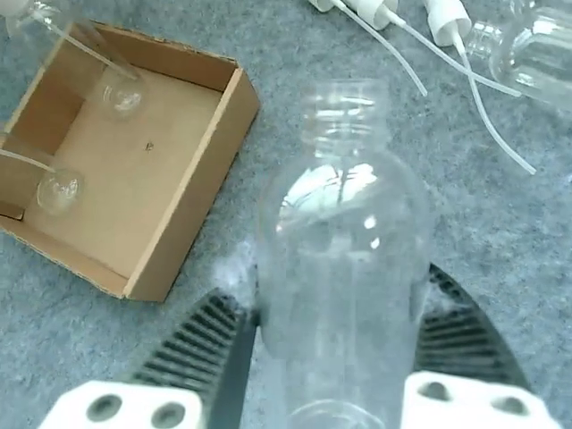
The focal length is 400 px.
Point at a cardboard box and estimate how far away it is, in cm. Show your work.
Position in the image: (154, 167)
Edges: (20, 102), (213, 198)
Span in pixels = sqrt((213 - 20)^2 + (198 - 102)^2) = 216 px
Actual span ≈ 15.6 cm
Depth = focal length * actual span / span in pixels = 400 * 15.6 / 216 = 28.9 cm
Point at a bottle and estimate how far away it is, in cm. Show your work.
Position in the image: (58, 39)
Edges: (56, 69), (92, 26)
Span in pixels = sqrt((92 - 56)^2 + (69 - 26)^2) = 56 px
Actual span ≈ 3.7 cm
Depth = focal length * actual span / span in pixels = 400 * 3.7 / 56 = 26.4 cm
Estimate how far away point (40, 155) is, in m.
0.31
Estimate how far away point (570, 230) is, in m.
0.22
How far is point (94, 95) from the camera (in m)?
0.29
